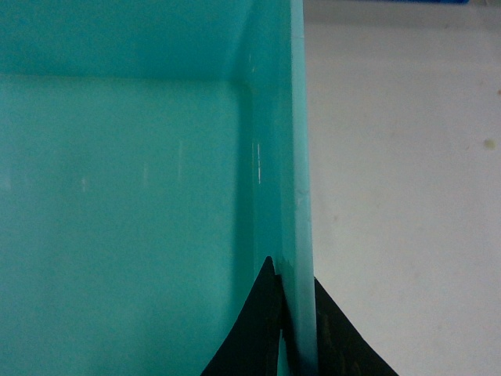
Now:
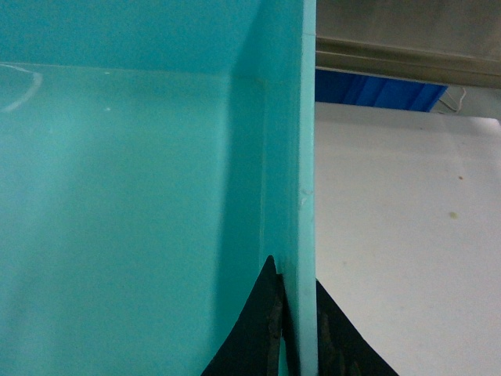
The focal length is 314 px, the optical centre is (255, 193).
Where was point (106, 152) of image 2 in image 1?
out of view
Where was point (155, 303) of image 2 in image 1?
out of view
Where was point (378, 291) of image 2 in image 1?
[322, 268]
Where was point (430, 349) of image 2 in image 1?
[394, 347]
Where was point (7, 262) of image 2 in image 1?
out of view
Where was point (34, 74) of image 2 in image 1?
out of view
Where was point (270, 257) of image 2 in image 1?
on the gripper
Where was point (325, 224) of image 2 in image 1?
hidden
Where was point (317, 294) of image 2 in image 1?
on the gripper
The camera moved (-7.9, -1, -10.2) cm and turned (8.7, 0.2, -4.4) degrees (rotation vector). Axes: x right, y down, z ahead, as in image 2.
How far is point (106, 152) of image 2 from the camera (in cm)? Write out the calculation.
In image 1: out of view, so can't triangulate
Depth by eye ≈ 18.2 cm
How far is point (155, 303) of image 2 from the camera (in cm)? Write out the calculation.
In image 1: out of view, so can't triangulate
Depth by eye ≈ 16.0 cm
